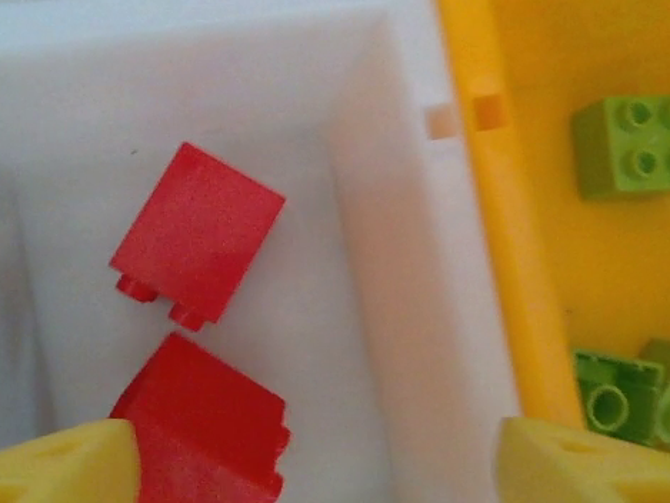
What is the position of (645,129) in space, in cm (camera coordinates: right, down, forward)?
(10.0, -4.0, 18.3)

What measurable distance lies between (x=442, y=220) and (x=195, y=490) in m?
0.084

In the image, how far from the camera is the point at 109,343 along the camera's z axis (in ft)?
0.554

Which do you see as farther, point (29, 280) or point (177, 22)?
point (29, 280)

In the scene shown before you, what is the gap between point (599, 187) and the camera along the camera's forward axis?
19.0 cm

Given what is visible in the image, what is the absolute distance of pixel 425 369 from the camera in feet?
0.438

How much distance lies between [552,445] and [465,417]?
0.037 m

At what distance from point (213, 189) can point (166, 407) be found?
56 millimetres

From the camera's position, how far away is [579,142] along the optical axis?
0.197m

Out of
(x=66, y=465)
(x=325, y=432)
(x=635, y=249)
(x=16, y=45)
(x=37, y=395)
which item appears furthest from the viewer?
(x=635, y=249)

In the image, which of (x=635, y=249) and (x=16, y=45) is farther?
(x=635, y=249)

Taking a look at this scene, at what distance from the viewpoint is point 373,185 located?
143 mm

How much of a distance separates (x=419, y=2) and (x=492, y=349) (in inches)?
2.80

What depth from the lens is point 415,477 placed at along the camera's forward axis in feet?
0.529

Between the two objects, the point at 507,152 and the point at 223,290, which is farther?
the point at 223,290

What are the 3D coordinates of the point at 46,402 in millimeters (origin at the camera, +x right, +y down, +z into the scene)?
(-84, 44, 160)

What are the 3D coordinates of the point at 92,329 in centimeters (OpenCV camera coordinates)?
(-7.4, 2.4, 16.8)

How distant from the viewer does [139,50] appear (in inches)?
4.22

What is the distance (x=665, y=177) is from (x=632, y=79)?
0.036 m

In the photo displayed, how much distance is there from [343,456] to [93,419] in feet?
0.257

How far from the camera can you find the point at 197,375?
5.68 inches

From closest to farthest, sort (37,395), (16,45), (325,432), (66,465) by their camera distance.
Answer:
(66,465), (16,45), (37,395), (325,432)

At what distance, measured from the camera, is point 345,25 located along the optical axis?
0.114m
